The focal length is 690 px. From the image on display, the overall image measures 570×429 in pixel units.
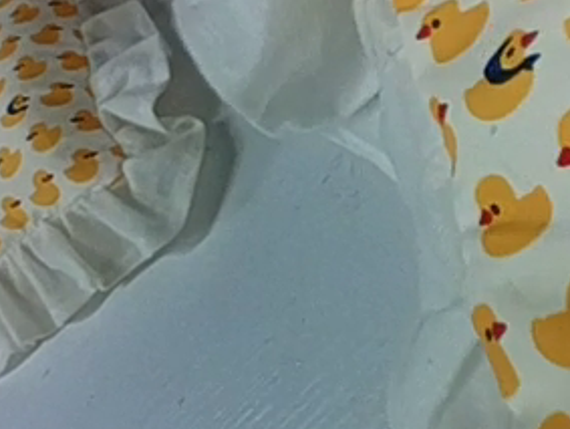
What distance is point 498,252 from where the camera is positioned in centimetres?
10.8

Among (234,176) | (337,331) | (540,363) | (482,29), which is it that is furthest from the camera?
(234,176)

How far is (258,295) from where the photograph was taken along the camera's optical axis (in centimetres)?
28.3

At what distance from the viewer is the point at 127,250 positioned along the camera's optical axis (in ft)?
0.98

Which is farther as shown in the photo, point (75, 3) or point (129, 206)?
point (75, 3)

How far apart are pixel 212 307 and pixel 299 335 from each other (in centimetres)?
4.3

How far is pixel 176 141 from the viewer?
0.29 meters

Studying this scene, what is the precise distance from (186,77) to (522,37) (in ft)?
0.82

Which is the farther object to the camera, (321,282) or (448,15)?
(321,282)

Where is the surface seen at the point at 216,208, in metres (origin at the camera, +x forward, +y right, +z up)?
(0.307, -0.030, 0.003)

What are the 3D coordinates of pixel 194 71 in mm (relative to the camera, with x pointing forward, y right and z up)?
(342, -46, 72)

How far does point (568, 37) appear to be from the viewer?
10.5cm

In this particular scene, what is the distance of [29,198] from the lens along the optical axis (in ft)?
0.97

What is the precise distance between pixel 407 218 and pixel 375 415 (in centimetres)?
7.7

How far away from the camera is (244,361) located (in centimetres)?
27.6

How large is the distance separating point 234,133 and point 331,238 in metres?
0.07

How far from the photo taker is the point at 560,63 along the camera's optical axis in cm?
10.5
